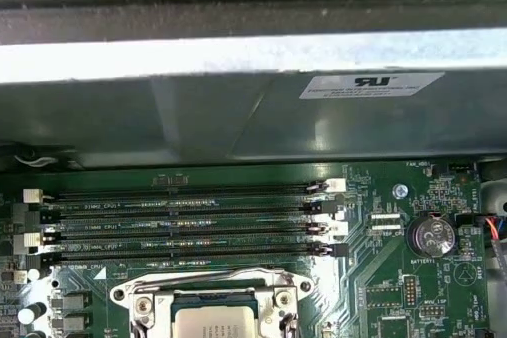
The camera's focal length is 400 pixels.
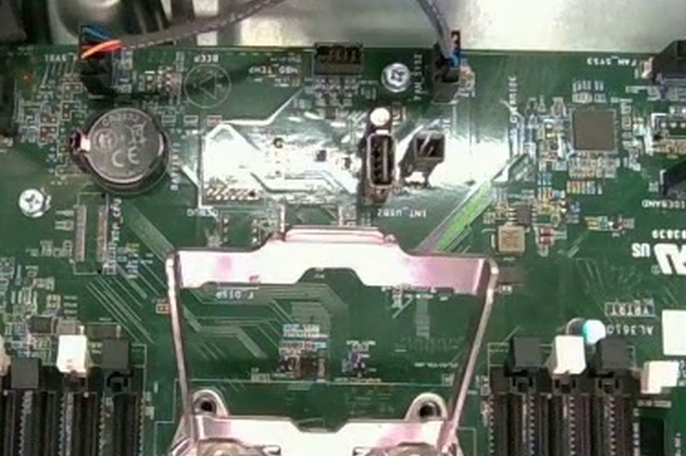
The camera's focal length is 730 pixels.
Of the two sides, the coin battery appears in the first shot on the right.
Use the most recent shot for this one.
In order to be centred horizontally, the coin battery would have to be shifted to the right.
